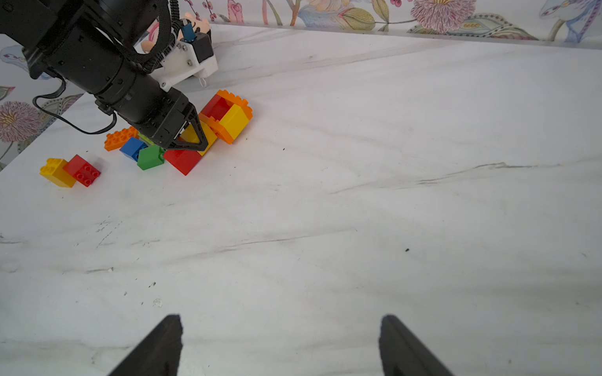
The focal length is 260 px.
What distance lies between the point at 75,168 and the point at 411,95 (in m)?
0.544

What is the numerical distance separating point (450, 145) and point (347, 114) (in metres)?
0.142

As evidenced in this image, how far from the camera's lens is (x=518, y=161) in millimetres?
322

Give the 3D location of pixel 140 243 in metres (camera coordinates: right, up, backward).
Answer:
(-0.224, -0.072, -0.349)

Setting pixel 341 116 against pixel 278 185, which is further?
pixel 341 116

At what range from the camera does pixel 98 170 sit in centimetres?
44.2

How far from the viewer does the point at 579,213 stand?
0.284 m

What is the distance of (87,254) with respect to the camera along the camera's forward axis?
35.5 cm

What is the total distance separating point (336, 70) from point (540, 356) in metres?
0.415

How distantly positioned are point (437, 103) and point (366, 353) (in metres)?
0.315

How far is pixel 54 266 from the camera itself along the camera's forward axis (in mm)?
354

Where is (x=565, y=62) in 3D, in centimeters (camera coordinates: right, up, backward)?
(35.3, 15.7, -38.4)

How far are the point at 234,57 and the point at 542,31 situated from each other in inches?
20.54

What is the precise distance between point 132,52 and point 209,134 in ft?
0.496

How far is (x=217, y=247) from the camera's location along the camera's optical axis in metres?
0.327

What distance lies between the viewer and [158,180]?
0.403 meters

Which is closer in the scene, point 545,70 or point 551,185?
point 551,185

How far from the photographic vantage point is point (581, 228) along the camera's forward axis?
277 millimetres

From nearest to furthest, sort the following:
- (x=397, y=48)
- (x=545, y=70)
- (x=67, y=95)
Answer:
(x=545, y=70) < (x=397, y=48) < (x=67, y=95)

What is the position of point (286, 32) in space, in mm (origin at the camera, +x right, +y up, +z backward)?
(-34, 310, -558)

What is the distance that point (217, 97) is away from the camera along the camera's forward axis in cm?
40.3

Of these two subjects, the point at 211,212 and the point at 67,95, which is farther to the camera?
the point at 67,95

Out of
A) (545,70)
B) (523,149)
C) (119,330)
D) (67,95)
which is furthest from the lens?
(67,95)
